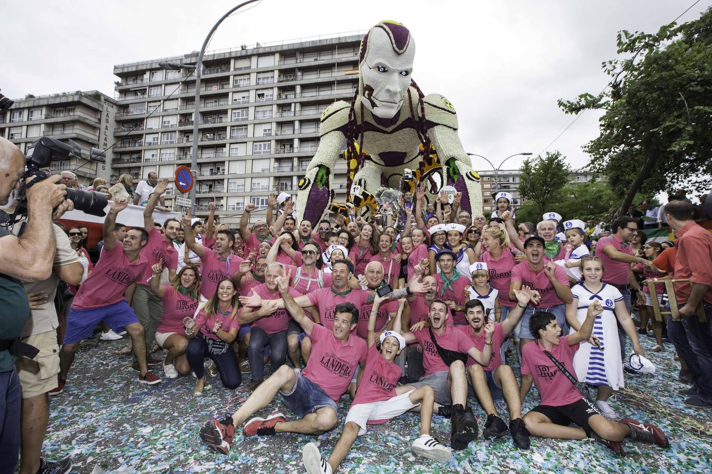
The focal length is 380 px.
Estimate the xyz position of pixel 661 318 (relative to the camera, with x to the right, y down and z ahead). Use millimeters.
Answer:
(2947, 792, 3697)

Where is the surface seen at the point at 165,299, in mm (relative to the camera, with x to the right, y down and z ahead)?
(-2212, 733, 4453)

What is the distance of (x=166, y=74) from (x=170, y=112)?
5079 millimetres

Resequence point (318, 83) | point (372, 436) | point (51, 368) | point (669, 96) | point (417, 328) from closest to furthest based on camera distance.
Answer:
point (51, 368), point (372, 436), point (417, 328), point (669, 96), point (318, 83)

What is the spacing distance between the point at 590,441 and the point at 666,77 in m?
11.4

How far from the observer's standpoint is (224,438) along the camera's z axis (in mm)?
2795

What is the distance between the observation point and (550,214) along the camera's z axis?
4.99 m

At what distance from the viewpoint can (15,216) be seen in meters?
2.03

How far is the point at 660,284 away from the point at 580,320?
8.33 ft

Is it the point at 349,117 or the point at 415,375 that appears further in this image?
the point at 349,117

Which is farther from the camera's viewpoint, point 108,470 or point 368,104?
point 368,104

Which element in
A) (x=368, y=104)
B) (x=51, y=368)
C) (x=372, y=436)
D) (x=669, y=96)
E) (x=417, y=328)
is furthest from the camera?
(x=669, y=96)

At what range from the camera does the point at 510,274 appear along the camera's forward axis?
4352 millimetres

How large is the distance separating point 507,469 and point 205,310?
3.06m

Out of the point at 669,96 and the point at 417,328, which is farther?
the point at 669,96

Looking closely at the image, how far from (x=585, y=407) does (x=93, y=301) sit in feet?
15.3

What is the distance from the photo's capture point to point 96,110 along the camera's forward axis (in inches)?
1567

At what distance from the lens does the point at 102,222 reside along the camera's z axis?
7.52m

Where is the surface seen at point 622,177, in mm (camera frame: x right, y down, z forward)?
(9698, -2163, 13953)

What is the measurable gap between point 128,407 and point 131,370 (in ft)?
3.42

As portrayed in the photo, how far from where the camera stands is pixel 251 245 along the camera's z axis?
20.2 feet

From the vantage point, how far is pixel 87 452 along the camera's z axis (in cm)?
279

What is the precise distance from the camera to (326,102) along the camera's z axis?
118 ft
